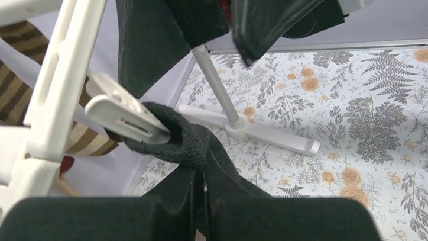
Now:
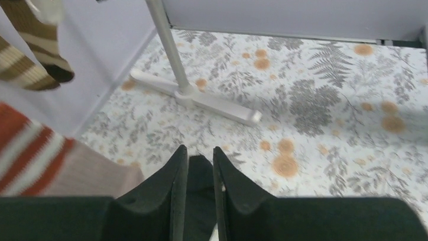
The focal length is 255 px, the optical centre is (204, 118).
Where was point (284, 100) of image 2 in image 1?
[340, 124]
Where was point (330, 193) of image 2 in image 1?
[412, 229]
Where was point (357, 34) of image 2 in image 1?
[414, 35]
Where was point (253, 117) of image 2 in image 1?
[311, 147]
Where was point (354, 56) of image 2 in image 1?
[415, 64]
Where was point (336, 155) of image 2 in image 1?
[412, 184]
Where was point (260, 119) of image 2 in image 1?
[319, 148]
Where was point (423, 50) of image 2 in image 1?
out of view
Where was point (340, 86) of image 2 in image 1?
[404, 102]
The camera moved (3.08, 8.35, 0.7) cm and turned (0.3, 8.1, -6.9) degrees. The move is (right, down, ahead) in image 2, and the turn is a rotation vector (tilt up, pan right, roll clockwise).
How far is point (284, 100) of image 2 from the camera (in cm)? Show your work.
In image 1: (340, 124)
Lens distortion: small
Corrected for the turn = (340, 124) rotated by (-0.3, -8.1, 6.9) degrees = (295, 138)
Disparity in y = 138 - 100 = 38 px
Pixels from centre = 138 - 118 = 20 px
Depth = (focal length × move down - pixels from centre × move ahead) / disparity = (255 × 8.35 - 20 × 0.7) / 38 = (2129.25 - 14) / 38 = 2115.25 / 38 = 55.7 cm
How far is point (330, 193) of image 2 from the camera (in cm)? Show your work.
In image 1: (412, 229)
Lens distortion: small
Corrected for the turn = (412, 229) rotated by (-0.3, -8.1, 6.9) degrees = (345, 240)
Disparity in y = 240 - 193 = 47 px
Pixels from centre = 240 - 118 = 122 px
Depth = (focal length × move down - pixels from centre × move ahead) / disparity = (255 × 8.35 - 122 × 0.7) / 47 = (2129.25 - 85.4) / 47 = 2043.85 / 47 = 43.5 cm
